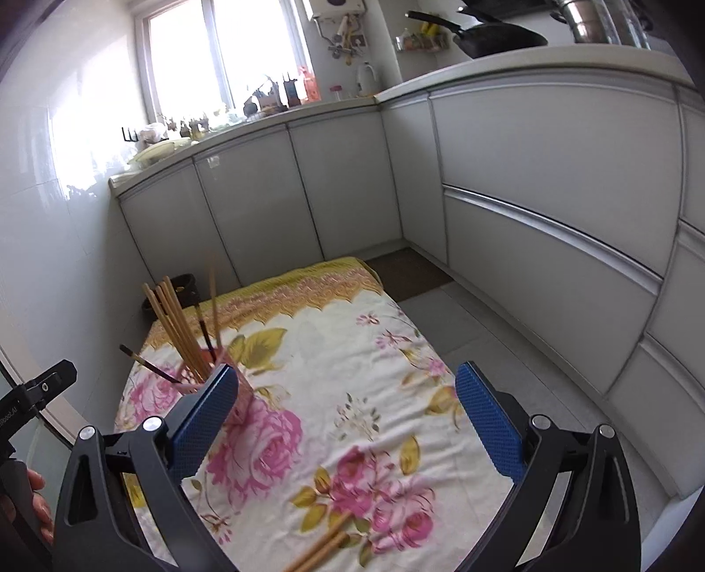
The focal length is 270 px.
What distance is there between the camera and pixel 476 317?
85.8 cm

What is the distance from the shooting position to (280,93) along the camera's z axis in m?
1.248

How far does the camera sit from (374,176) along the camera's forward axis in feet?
3.687

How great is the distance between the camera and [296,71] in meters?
1.261

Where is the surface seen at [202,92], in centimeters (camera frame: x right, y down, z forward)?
(-91.3, -125.6, 118.3)

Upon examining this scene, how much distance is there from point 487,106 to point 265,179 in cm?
84.7

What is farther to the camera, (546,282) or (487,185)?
(487,185)

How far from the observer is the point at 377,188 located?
115.6cm

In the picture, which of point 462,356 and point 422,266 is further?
point 422,266

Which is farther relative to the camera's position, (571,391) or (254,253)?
(254,253)

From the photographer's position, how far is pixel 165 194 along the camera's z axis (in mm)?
887

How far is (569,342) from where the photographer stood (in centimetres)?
48.8

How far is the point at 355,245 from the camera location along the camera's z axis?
49.86 inches

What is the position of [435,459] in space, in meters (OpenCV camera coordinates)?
(0.097, 0.186, 0.247)

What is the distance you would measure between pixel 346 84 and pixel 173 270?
4.627ft

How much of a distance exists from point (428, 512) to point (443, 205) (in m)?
0.881

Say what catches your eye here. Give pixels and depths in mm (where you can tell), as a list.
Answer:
- loose chopsticks (322,550)
- cloth (353,374): 389 mm
- holder (247,396): 377 mm

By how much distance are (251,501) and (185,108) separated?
193.2 centimetres
